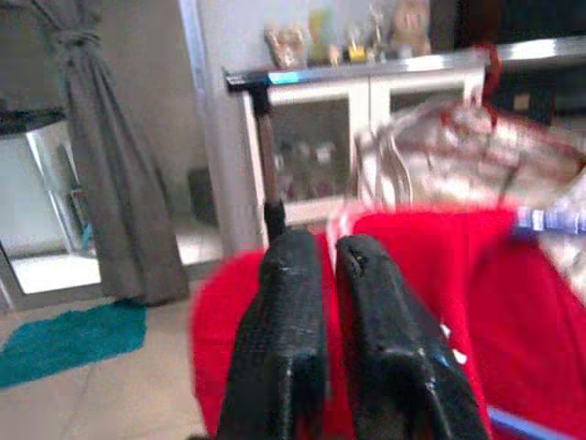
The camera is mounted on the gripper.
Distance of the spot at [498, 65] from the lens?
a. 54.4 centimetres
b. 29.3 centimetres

a

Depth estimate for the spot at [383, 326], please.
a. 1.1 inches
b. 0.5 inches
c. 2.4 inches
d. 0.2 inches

c

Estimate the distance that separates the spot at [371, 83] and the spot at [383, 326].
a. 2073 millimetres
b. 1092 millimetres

b

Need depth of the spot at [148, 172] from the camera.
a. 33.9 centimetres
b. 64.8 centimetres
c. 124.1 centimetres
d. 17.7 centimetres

c

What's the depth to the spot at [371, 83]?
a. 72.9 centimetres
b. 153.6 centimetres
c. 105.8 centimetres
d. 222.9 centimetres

c

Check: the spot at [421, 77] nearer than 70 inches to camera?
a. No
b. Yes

b

